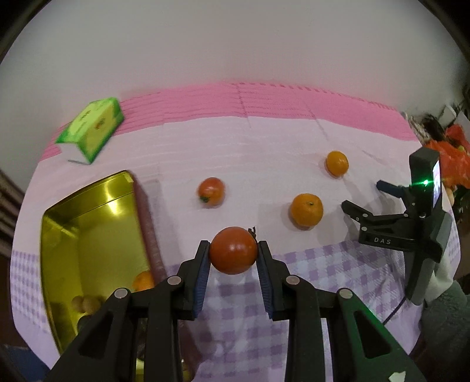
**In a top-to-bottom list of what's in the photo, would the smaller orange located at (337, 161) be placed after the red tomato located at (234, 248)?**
No

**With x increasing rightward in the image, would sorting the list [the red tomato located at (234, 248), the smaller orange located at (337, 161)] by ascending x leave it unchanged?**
Yes

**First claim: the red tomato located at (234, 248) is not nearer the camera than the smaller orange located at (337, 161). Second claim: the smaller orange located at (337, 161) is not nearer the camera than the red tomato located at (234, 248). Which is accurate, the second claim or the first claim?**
The second claim

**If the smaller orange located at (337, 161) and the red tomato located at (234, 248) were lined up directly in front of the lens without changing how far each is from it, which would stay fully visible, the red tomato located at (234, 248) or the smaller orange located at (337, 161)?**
The red tomato

